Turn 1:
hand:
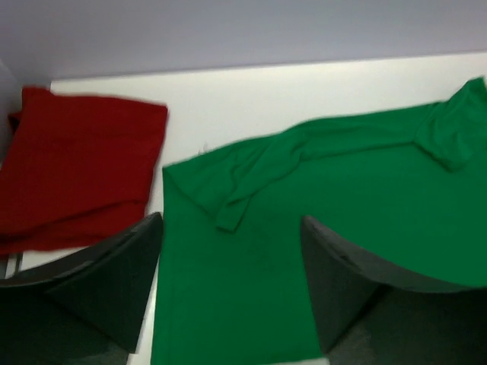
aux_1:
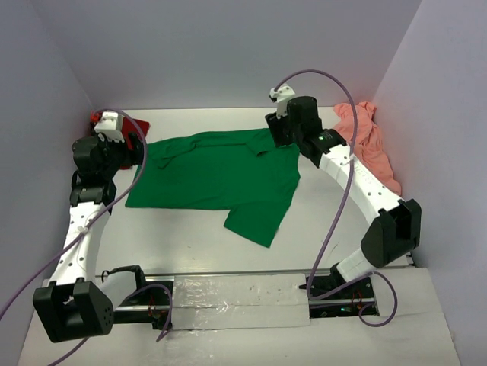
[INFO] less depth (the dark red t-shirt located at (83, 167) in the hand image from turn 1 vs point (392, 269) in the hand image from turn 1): Point (392, 269) in the hand image from turn 1
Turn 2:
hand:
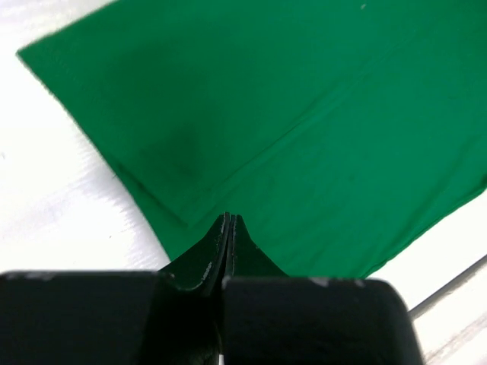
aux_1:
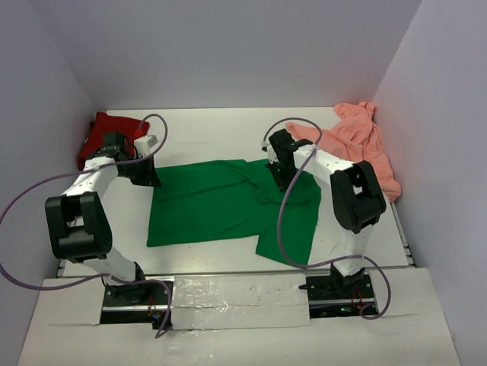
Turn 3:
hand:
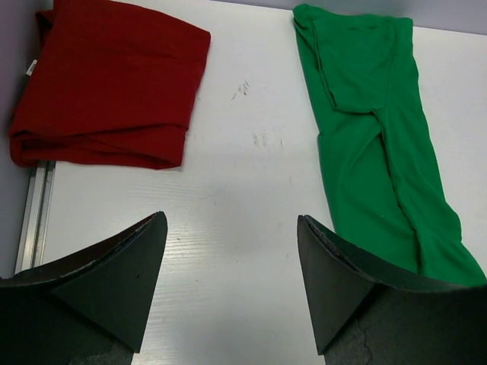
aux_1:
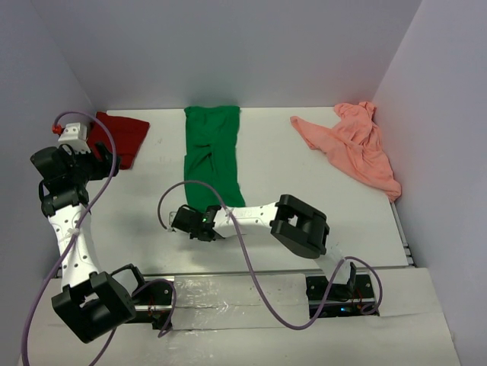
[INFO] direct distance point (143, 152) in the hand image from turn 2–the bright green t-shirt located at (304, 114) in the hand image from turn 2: 120 mm
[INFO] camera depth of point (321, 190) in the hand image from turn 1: 440 mm
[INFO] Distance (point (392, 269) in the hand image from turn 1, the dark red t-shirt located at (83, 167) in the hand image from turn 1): 411 mm
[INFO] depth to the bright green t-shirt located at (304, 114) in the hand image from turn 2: 223 mm
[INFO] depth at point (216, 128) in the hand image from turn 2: 201 mm
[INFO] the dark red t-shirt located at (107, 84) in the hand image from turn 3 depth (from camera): 377 mm
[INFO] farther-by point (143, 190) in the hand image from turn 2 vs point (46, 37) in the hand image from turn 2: 42 mm
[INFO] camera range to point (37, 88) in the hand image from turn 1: 469 mm
